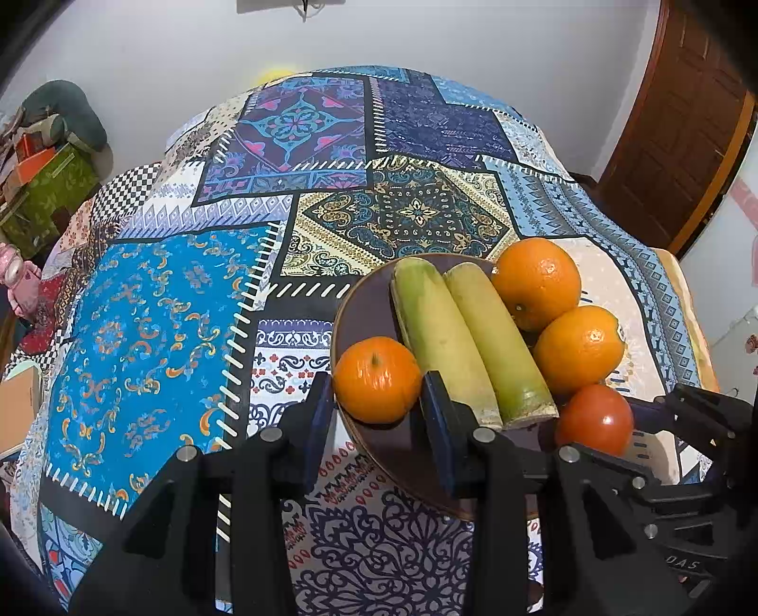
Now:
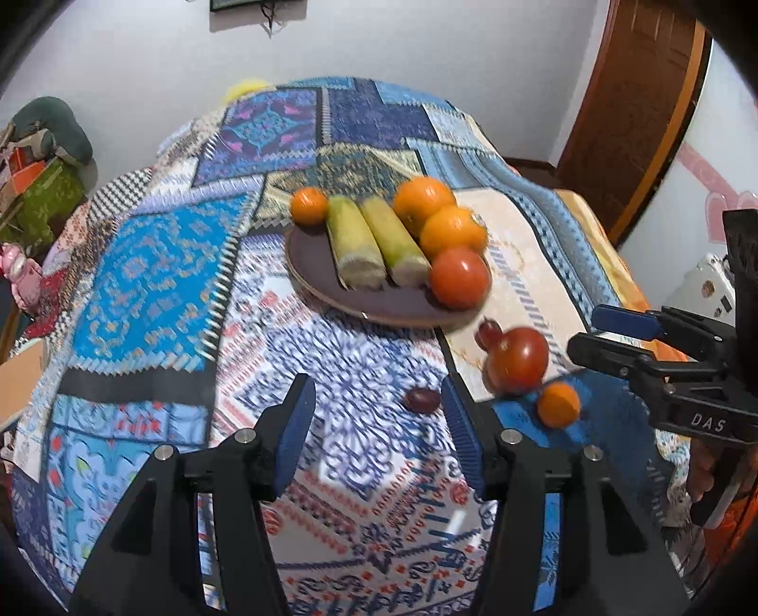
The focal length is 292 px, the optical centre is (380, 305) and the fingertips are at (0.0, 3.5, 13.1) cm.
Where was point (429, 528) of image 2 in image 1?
out of view
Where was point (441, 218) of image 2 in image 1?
[574, 328]
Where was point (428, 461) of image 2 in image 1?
out of view
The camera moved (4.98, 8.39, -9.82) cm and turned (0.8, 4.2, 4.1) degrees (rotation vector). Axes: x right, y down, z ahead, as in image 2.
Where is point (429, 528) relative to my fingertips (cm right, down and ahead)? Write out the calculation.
Same point in image 1: out of view, so can't triangulate
Estimated depth ≈ 12.2 cm
Right of the camera ≈ 2.7 cm
Down from the camera ≈ 12.0 cm
From the fingertips = (right, down, depth) - fingertips = (2.7, 12.0, 12.2) - (0.0, 3.5, 13.1) = (2.7, 8.5, -0.9) cm
Would the fingertips close on that exact spot? no
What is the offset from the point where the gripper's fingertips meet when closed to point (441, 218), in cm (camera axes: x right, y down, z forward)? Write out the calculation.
Same point in image 1: (574, 328)
Lens distortion: too large to triangulate
Estimated depth ≈ 24.0 cm
Right of the camera ≈ 5.3 cm
Down from the camera ≈ -7.5 cm
From the fingertips = (right, down, depth) - fingertips = (5.3, -7.5, 24.0) - (0.0, 3.5, 13.1) = (5.3, -11.0, 10.9) cm
Would the fingertips close on that exact spot? no
